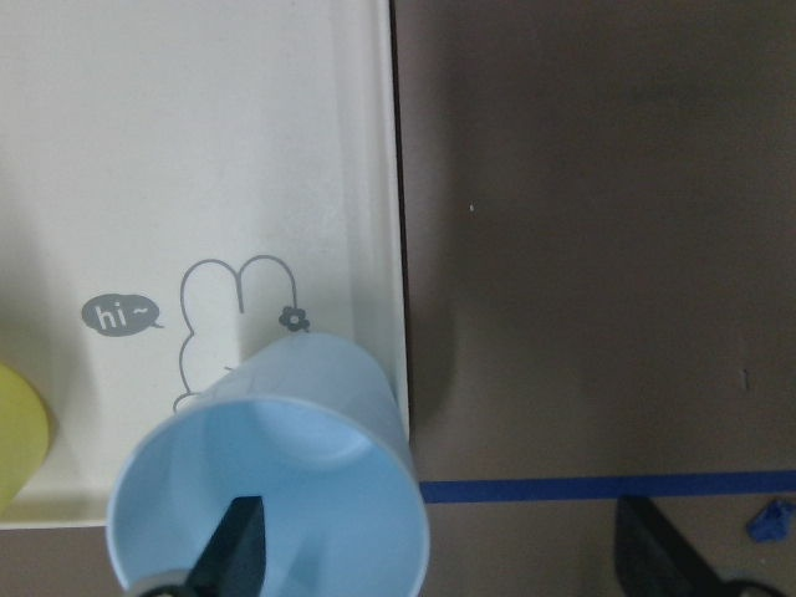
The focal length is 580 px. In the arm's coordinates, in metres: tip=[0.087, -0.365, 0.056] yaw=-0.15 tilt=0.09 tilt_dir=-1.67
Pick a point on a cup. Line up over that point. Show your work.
Cup: at (300, 429)
Where the gripper would land: (433, 417)
Error right in the image ≈ -0.050 m
Error up in the image ≈ -0.002 m
Image right, in the arm's axes = (cos(yaw), sin(yaw)) = (cos(-0.15), sin(-0.15)) = (0.989, -0.149)
Image up, in the arm's axes = (-sin(yaw), cos(yaw)) = (0.149, 0.989)
Move = error right * image right + error up * image up = -0.050 * (0.989, -0.149) + (-0.002) * (0.149, 0.989) = (-0.050, 0.005) m
Goal = tip + move = (0.087, -0.365) + (-0.050, 0.005) = (0.037, -0.360) m
Distance to move = sqrt((-0.050)^2 + 0.005^2) = 0.050 m
Already lined up (within 0.02 m)? 0.050 >= 0.02, so no
